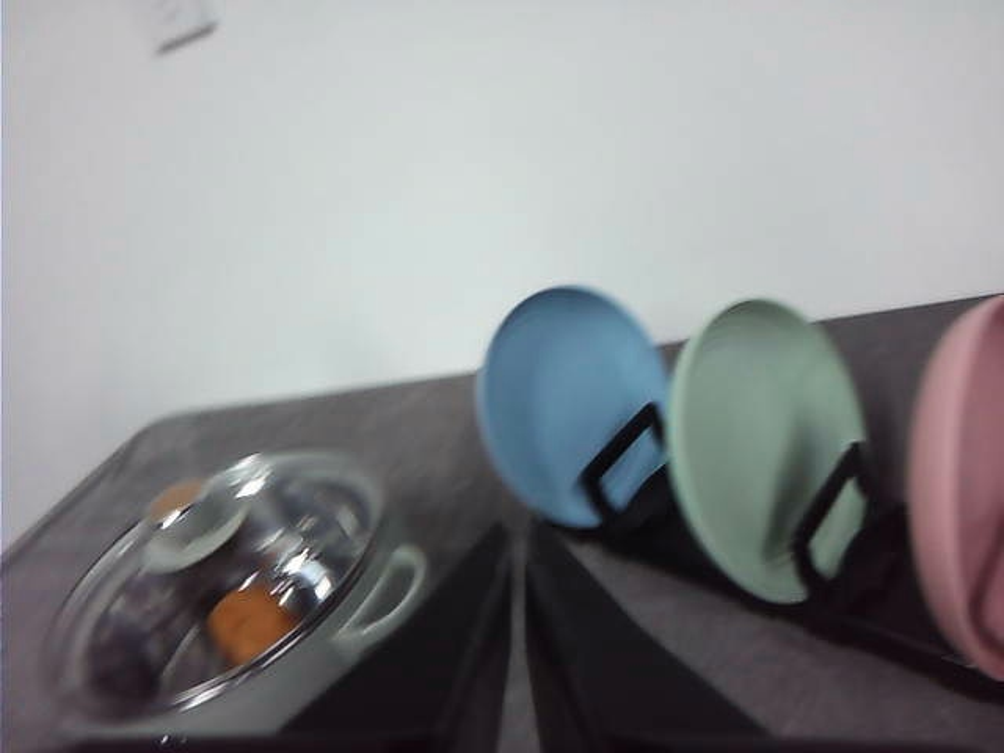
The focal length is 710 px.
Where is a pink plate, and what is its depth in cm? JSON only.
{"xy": [957, 440], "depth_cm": 31.3}
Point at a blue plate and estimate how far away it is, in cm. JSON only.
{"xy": [573, 367], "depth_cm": 60.8}
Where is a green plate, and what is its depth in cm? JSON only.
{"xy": [764, 411], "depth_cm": 50.3}
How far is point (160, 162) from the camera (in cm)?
88.6
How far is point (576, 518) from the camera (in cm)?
56.1
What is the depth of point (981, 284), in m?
0.710
